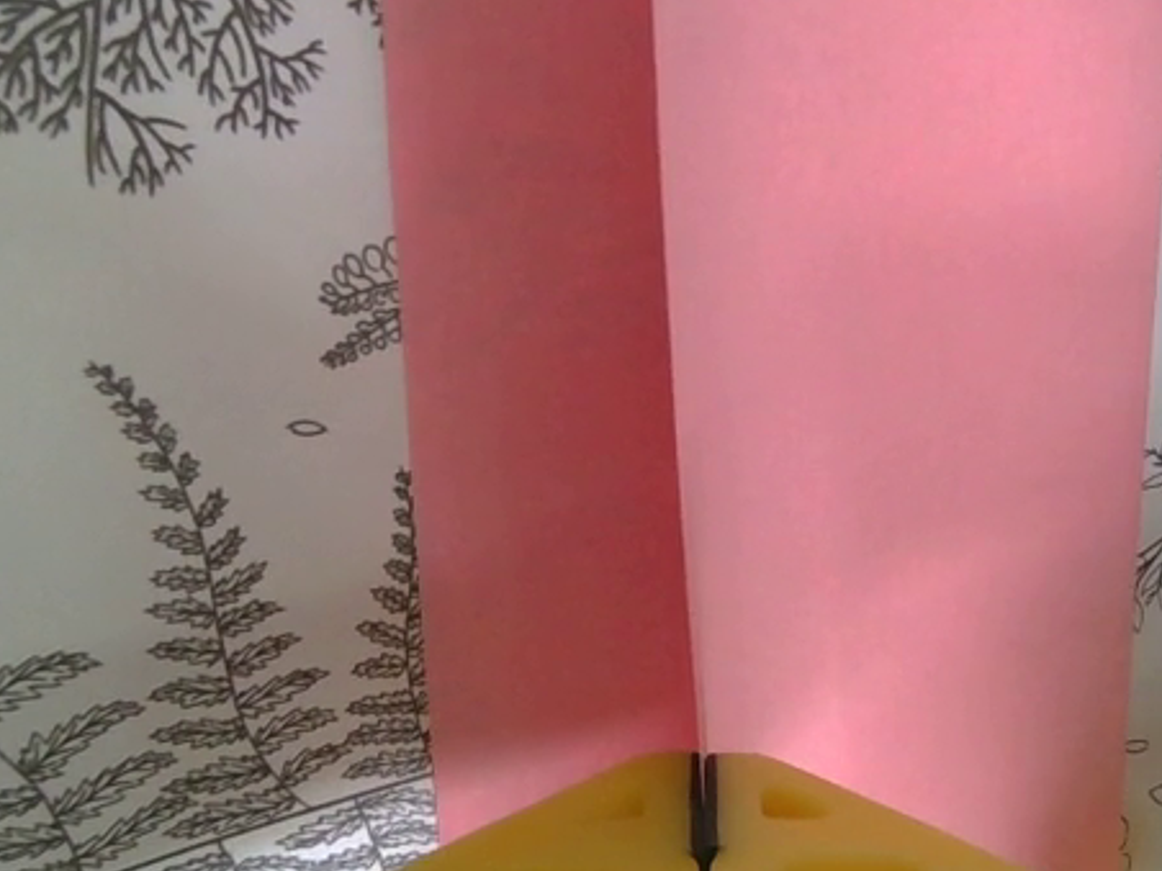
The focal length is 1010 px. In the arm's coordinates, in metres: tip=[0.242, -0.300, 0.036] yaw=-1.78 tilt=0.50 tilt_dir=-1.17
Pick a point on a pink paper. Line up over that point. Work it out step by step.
Pink paper: pixel (885, 332)
Going straight down, the gripper lands at: (631, 718)
Offset right in the image ≈ 0.032 m
Offset up in the image ≈ 0.042 m
Image right, in the arm's axes = (cos(yaw), sin(yaw)) = (cos(-1.78), sin(-1.78)) = (-0.208, -0.978)
Image up, in the arm's axes = (-sin(yaw), cos(yaw)) = (0.978, -0.208)
Move = offset right * image right + offset up * image up = 0.032 * (-0.208, -0.978) + 0.042 * (0.978, -0.208) = (0.034, -0.040) m
Target = tip + move = (0.242, -0.300) + (0.034, -0.040) = (0.276, -0.340) m
Length of the move = sqrt(0.034^2 + (-0.040)^2) = 0.052 m
Already lined up (within 0.02 m)? 0.052 >= 0.02, so no
